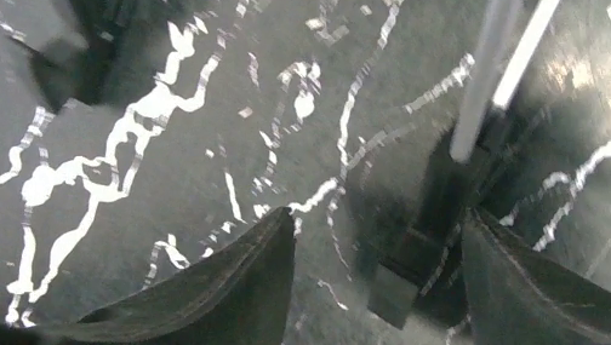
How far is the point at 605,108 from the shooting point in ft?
0.469

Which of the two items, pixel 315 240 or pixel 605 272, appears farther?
pixel 315 240

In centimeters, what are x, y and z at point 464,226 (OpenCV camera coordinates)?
(4.4, 1.5, 14.1)

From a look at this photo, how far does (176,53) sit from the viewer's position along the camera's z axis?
208 mm

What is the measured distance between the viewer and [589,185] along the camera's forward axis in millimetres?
147

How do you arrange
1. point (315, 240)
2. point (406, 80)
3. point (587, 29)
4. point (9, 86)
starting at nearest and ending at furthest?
point (587, 29) → point (406, 80) → point (315, 240) → point (9, 86)

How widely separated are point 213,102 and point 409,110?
7.5 cm

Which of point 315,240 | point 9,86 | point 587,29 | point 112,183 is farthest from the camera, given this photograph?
point 9,86

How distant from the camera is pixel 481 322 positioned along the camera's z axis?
0.375 feet

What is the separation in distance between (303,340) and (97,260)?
0.097 metres

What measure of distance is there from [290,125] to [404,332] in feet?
0.269

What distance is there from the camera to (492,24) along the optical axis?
153mm

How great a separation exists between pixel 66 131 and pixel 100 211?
37mm

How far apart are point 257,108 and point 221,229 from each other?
0.048 meters

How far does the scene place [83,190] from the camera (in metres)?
0.235

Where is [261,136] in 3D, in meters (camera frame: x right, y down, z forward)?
(-0.015, -0.013, 0.195)

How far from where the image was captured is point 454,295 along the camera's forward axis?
0.169m

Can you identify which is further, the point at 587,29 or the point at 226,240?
the point at 226,240

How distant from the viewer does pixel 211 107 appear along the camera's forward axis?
20.3 cm

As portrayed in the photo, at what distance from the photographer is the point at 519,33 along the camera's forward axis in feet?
0.498

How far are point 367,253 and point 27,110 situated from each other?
0.163 meters

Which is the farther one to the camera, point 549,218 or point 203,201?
point 203,201

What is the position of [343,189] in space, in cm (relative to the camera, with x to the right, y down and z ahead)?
(1.4, 0.6, 18.3)
